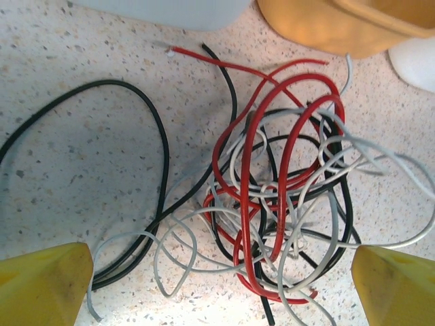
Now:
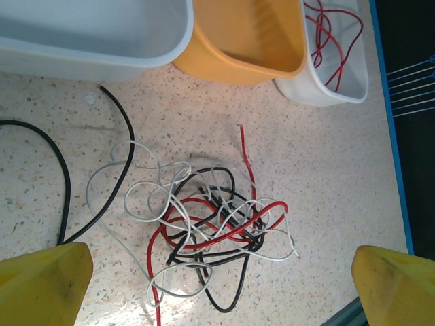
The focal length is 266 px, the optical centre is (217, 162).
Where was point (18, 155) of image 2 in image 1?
[87, 101]
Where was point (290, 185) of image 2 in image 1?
[403, 194]
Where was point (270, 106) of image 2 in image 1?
[381, 89]
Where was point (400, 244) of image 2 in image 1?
out of view
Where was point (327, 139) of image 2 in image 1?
out of view
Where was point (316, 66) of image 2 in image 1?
out of view
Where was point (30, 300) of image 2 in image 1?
on the gripper
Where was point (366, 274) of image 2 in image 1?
on the gripper
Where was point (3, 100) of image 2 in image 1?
[81, 40]
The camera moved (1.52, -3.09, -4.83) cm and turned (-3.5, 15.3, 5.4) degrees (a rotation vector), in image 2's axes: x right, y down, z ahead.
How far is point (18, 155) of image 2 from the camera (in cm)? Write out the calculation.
In image 1: (87, 101)
Lens distortion: small
Without the rotation = (87, 101) rotated by (3.5, -15.3, -5.4) degrees = (-28, 88)
Parallax in y = 88 − 155 = -67 px
Pixels from centre = 88 − 162 = -74 px
Depth = (focal length × move down − pixels from centre × move ahead) ÷ parallax = (266 × (-3.09) − (-74) × (-4.83)) ÷ (-67) = (-821.94 − 357.42) ÷ (-67) = -1179.36 ÷ (-67) = 17.6 cm
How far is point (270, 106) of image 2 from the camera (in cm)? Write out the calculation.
In image 1: (381, 89)
Lens distortion: small
Without the rotation = (381, 89) rotated by (3.5, -15.3, -5.4) degrees = (290, 70)
Parallax in y = 70 − 106 = -36 px
Pixels from centre = 70 − 162 = -92 px
Depth = (focal length × move down − pixels from centre × move ahead) ÷ parallax = (266 × (-3.09) − (-92) × (-4.83)) ÷ (-36) = (-821.94 − 444.36) ÷ (-36) = -1266.3 ÷ (-36) = 35.2 cm
